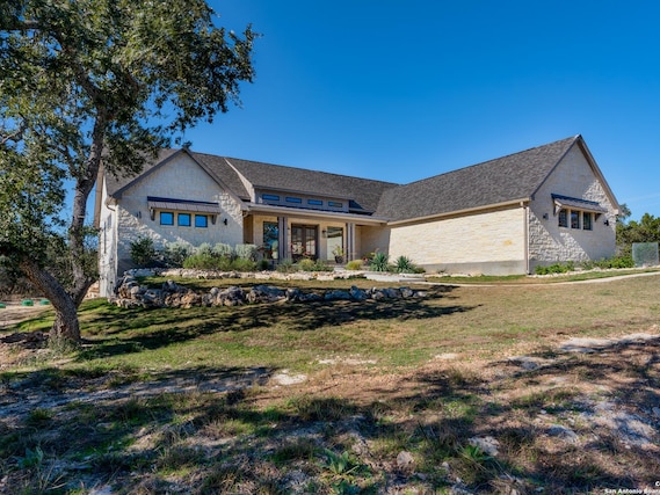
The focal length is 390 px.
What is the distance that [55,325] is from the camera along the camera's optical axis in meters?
7.45

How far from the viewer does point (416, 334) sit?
7480 mm

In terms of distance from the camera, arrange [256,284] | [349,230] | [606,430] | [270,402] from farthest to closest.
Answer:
[349,230], [256,284], [270,402], [606,430]

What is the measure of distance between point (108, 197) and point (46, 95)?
11.0m

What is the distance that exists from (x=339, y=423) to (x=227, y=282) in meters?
10.8

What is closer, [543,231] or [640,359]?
[640,359]

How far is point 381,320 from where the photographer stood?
8.88m

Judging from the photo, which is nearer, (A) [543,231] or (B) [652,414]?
(B) [652,414]

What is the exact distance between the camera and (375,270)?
2073 centimetres

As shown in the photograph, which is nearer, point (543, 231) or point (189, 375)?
point (189, 375)

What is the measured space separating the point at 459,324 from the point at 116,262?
50.3 feet

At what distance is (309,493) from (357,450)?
0.58 m

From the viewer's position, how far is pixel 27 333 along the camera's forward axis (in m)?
9.59

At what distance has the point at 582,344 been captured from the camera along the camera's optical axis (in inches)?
221

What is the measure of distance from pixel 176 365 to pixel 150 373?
492 mm

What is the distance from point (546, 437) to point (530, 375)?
1.49m

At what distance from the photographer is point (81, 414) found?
3.69 meters

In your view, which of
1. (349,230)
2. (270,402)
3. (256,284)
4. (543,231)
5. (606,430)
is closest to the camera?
(606,430)

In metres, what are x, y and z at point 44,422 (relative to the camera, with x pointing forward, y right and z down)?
(3.51, -2.57, 1.58)

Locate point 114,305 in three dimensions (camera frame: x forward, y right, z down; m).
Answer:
(12.54, -6.96, 1.87)

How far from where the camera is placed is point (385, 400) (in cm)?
370

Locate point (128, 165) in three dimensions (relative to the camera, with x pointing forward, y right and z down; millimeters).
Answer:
(10753, -5585, -2278)

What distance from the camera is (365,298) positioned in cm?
1175
